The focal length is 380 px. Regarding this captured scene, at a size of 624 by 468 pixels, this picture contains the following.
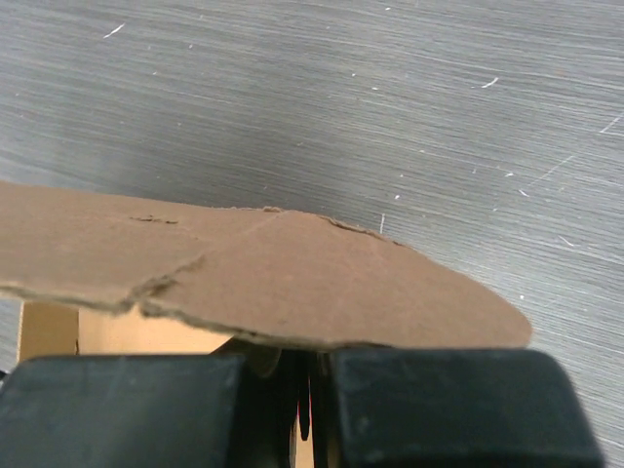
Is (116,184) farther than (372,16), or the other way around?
(116,184)

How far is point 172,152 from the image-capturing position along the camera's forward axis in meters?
0.355

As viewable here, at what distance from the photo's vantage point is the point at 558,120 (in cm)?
28.6

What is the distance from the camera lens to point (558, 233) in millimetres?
290

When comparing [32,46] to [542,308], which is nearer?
[542,308]

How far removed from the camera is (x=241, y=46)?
335mm

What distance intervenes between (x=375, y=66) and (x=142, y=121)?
0.219 m

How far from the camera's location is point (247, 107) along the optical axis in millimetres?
337

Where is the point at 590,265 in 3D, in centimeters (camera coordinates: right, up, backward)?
(21.5, -2.1, -28.7)

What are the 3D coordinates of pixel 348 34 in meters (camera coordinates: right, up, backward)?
(0.035, 0.169, -0.315)

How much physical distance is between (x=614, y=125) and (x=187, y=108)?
34.4 cm

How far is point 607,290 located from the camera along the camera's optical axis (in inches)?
11.21

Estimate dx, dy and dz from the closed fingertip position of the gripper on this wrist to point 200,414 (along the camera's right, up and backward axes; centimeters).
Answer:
(-0.8, 0.1, 11.3)

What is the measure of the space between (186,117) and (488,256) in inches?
11.33

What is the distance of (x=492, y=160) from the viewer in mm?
297

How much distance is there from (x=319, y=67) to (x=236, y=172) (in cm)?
11.4

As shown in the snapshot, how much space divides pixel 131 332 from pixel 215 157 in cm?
17.2

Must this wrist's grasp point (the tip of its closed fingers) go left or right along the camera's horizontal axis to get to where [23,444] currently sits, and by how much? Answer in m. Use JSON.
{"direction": "left", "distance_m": 0.020}

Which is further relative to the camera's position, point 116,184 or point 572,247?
point 116,184

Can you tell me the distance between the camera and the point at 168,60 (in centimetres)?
35.1

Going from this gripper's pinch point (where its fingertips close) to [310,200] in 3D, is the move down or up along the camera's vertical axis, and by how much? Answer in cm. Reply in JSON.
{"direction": "up", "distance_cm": 5.1}

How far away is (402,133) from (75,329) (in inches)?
13.01

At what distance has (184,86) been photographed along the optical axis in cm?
34.9

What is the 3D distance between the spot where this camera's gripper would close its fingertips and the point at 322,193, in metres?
0.187

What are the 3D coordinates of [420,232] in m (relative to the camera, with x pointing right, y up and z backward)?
(0.093, 0.005, -0.312)
